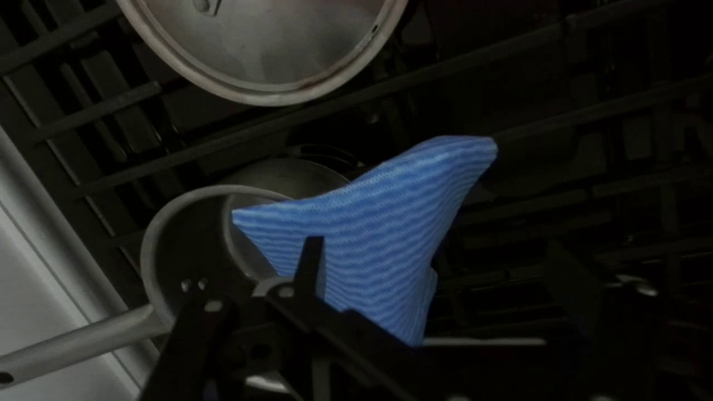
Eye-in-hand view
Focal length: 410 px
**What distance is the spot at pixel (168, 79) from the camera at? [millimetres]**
Approximately 310 mm.

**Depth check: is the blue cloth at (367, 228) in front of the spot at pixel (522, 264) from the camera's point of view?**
Yes.

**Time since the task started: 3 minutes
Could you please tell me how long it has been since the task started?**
It has been 3 minutes since the task started.

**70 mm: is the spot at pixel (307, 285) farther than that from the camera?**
Yes.

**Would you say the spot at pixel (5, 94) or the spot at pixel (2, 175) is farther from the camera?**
The spot at pixel (2, 175).

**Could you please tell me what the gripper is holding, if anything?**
The gripper is holding a blue cloth with a fine striped pattern.

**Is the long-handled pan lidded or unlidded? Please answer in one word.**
Unlidded

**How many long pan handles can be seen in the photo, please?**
There is one long pan handle in view.

